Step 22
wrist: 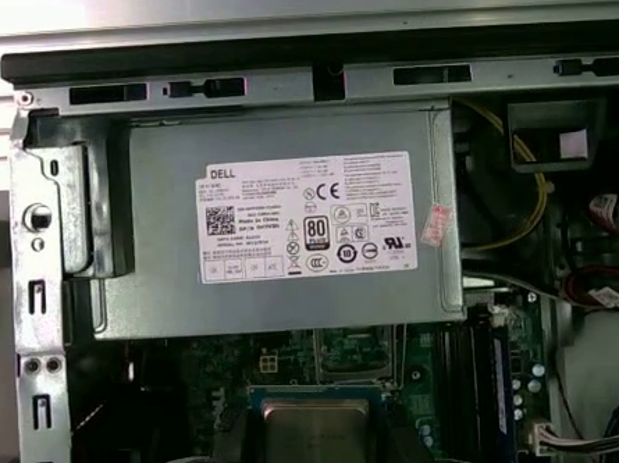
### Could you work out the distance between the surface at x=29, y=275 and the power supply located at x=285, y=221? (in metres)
Approximately 0.089 meters

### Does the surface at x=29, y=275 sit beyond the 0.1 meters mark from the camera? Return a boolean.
True

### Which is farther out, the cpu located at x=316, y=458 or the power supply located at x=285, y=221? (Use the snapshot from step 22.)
The power supply

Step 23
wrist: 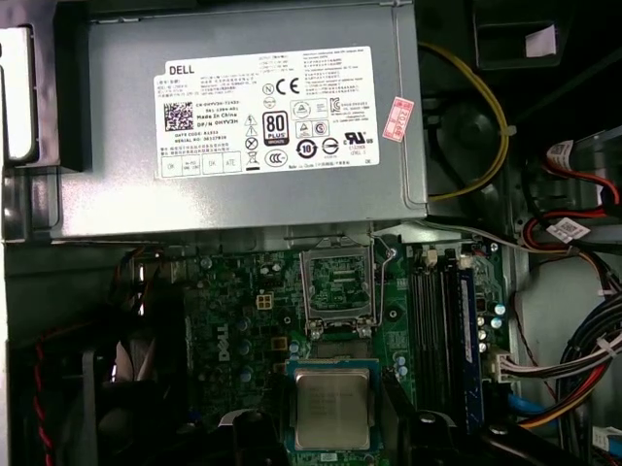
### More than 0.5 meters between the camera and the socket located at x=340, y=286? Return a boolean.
False

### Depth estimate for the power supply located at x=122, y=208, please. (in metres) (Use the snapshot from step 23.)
Approximately 0.134 meters

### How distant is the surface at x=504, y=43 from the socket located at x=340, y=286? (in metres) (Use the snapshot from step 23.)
Approximately 0.178 meters

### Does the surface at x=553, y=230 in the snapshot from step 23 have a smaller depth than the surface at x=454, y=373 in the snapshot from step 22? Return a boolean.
True

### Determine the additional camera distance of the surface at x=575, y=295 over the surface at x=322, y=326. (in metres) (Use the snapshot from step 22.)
Approximately 0.127 meters

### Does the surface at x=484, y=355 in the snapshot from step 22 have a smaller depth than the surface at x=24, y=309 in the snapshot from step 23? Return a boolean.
False

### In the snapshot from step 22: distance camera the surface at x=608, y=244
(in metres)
Approximately 0.351 meters

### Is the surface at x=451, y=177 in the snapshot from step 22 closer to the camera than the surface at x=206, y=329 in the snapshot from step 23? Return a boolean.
True

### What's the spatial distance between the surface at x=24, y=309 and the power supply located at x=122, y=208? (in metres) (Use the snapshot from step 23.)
Approximately 0.057 meters

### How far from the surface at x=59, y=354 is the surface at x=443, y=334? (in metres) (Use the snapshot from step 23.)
Approximately 0.225 meters

